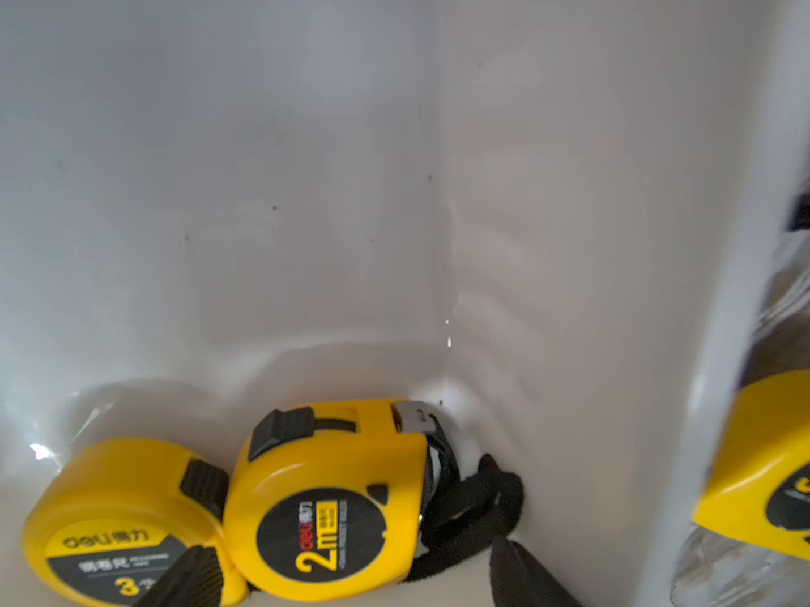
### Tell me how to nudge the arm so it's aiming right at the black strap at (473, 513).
32 mm right, then 3 mm up

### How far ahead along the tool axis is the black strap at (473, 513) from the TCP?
11 mm

